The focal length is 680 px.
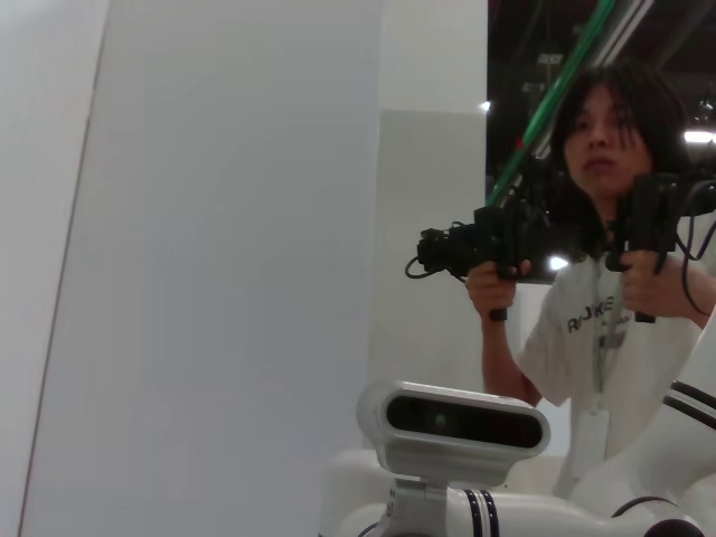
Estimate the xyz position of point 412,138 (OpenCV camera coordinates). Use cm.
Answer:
(17.4, -37.5, 192.0)

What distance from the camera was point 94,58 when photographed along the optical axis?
35.92 inches

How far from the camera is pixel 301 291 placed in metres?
0.869

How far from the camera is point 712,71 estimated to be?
388.0 centimetres

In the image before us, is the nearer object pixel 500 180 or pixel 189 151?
pixel 189 151

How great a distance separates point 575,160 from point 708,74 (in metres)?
3.405

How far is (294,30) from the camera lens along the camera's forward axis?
38.18 inches

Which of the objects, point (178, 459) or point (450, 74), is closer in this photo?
point (178, 459)

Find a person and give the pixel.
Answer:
(601,223)

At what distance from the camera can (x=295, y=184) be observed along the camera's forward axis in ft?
2.977

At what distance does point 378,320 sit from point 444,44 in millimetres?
847

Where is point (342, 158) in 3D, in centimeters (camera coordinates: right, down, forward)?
(-1.0, -15.4, 92.5)

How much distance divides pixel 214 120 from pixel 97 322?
1.004ft

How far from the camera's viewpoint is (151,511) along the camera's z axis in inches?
30.74

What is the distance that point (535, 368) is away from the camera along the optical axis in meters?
1.133

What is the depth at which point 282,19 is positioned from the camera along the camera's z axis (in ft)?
3.192

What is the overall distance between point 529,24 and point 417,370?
3079 millimetres

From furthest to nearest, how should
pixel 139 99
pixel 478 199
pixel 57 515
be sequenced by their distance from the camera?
pixel 478 199 > pixel 139 99 > pixel 57 515
